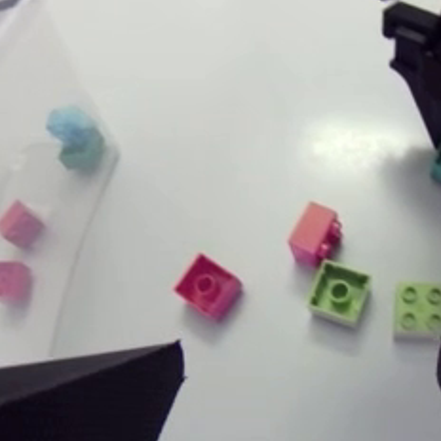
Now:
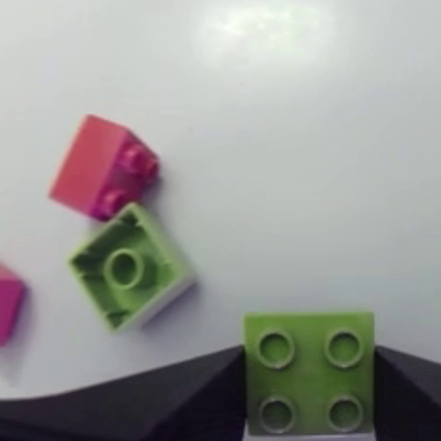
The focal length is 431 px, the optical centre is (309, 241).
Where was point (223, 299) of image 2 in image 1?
[368, 314]
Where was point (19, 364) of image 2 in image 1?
[221, 337]
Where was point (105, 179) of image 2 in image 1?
[322, 237]
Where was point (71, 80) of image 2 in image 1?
[285, 177]
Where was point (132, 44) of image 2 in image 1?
[326, 164]
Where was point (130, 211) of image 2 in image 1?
[330, 255]
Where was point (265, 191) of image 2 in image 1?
[398, 260]
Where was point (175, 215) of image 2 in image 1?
[347, 265]
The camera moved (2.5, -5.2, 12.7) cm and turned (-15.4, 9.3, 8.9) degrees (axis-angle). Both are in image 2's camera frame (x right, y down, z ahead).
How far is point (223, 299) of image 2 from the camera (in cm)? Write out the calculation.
In image 1: (368, 314)
Lens distortion: small
Corrected for the turn = (368, 314) rotated by (15.4, -9.3, -8.9) degrees = (299, 193)
Disparity in y = 193 - 299 = -106 px
Pixels from centre = 193 - 241 = -48 px
Depth = (focal length * move down - pixels from centre * move ahead) / disparity = (431 * (-5.2) - (-48) * 12.7) / (-106) = (-2241.2 - (-609.6)) / (-106) = -1631.6 / (-106) = 15.4 cm
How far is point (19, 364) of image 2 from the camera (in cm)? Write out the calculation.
In image 1: (221, 337)
Lens distortion: too large to triangulate
Estimated depth: about 14.7 cm
